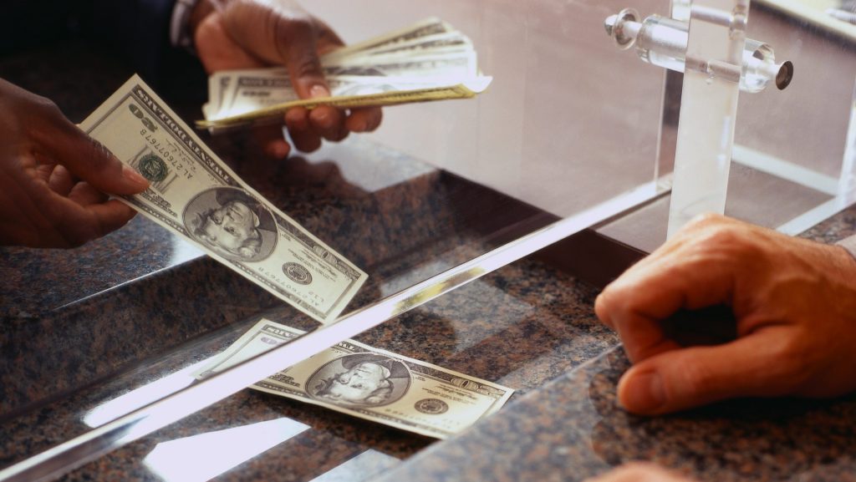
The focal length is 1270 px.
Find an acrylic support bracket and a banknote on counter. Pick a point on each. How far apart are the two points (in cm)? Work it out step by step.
Acrylic support bracket: at (675, 39), depth ≈ 66.3 cm
Banknote on counter: at (369, 383), depth ≈ 62.6 cm
Difference in the image plane ≈ 23.6 cm
Depth difference = 66.3 − 62.6 = 3.7 cm
Distance = √(difference in the image plane² + depth difference²) = √(23.6² + 3.7²) = 23.9 cm
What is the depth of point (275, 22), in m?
0.907
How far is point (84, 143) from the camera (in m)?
0.623
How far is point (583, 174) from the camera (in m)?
0.770
